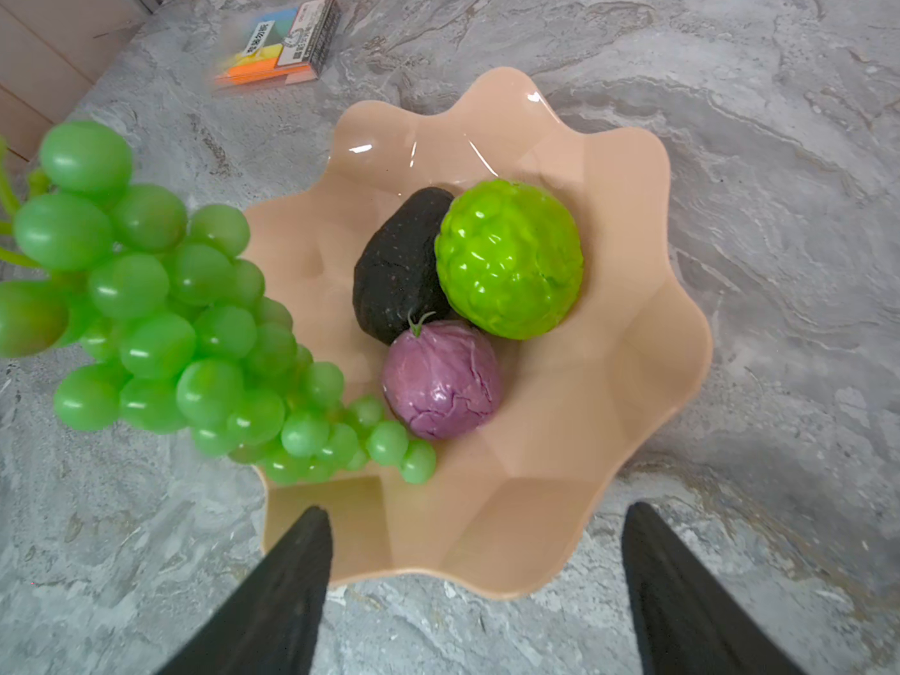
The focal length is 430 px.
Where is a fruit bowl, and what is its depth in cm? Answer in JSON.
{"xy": [486, 529], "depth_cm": 17.2}
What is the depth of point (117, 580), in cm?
26.2
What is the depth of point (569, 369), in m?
0.218
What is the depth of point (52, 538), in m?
0.286
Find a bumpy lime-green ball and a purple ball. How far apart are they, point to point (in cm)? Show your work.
Bumpy lime-green ball: pixel (508, 248), depth ≈ 19.1 cm
Purple ball: pixel (439, 370), depth ≈ 19.4 cm
Offset in the image plane ≈ 6.0 cm
Depth offset = 19.4 - 19.1 = 0.3 cm
Distance = √(offset in the image plane² + depth offset²) = √(6.0² + 0.3²) = 6.0 cm
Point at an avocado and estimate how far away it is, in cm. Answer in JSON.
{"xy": [396, 287], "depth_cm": 22.7}
